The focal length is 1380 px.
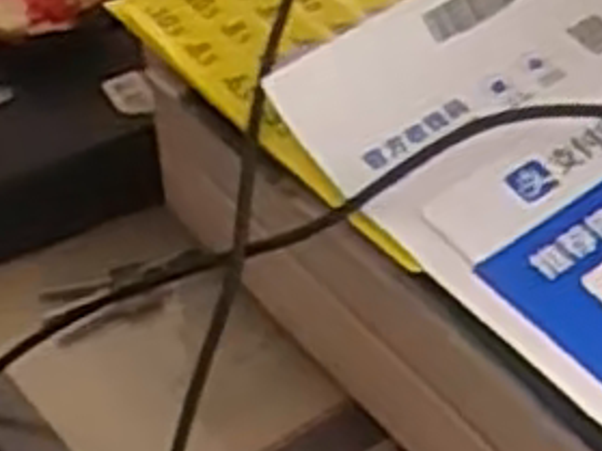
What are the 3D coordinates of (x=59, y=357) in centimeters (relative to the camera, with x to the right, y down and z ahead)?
(-10.7, 5.9, 64.6)

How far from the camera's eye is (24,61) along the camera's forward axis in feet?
2.26

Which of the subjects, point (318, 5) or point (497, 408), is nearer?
point (497, 408)

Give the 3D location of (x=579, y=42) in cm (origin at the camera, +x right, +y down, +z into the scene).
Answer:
(10.9, -7.2, 53.5)

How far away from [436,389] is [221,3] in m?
0.19

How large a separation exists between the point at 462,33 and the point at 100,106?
0.21 m

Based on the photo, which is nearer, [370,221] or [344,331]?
[370,221]

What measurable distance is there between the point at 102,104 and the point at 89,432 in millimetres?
154

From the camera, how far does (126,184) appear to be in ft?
2.18

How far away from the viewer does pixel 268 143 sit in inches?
21.32

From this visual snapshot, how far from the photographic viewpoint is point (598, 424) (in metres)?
0.44

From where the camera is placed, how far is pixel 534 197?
0.50m

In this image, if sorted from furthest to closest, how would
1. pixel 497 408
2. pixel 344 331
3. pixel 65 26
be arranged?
pixel 65 26 > pixel 344 331 > pixel 497 408

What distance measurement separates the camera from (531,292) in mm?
468

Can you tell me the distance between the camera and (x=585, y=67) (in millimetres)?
528

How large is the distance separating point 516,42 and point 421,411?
0.496 feet

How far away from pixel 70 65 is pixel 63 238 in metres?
0.08

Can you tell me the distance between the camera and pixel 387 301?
0.51 meters

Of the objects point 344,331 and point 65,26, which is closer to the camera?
point 344,331

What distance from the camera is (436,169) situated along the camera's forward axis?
1.630ft

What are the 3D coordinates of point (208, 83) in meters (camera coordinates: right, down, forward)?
(-0.037, -0.057, 0.565)

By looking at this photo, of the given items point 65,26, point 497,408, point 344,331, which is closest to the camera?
point 497,408

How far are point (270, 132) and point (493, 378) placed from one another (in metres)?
0.13
